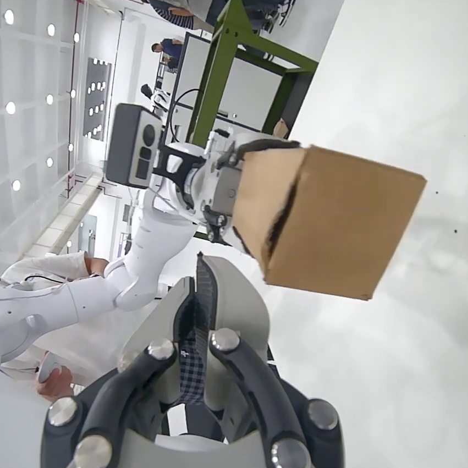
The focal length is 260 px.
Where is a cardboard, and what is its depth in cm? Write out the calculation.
Location: (322, 220)
Edges: (308, 290), (339, 153)
Size in the image = sqrt((339 - 308)^2 + (290 - 153)^2) = 140 px
Physical size: about 8.1 cm
Distance = focal length * physical size / size in the image = 260 * 8.1 / 140 = 15.0 cm
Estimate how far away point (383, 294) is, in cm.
28.5
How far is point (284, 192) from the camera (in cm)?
14.4
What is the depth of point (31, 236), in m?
5.371
